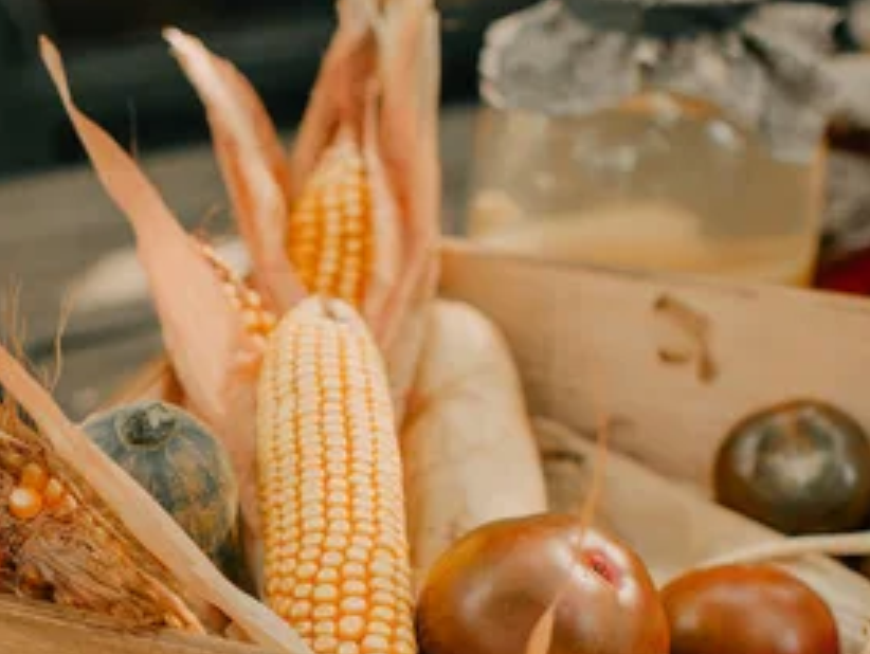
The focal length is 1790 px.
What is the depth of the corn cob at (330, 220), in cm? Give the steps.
Edges: (344, 130), (343, 301)
True size ≈ 9.0 cm
Size in the image = sqrt((344 - 343)^2 + (301 - 130)^2) = 171 px
Distance = focal length * true size / size in the image = 1790 * 9.0 / 171 = 94.2 cm
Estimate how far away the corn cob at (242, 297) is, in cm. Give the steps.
Edges: (203, 243), (267, 338)
True size ≈ 5.6 cm
Size in the image = sqrt((267 - 203)^2 + (338 - 243)^2) = 115 px
Distance = focal length * true size / size in the image = 1790 * 5.6 / 115 = 87.2 cm
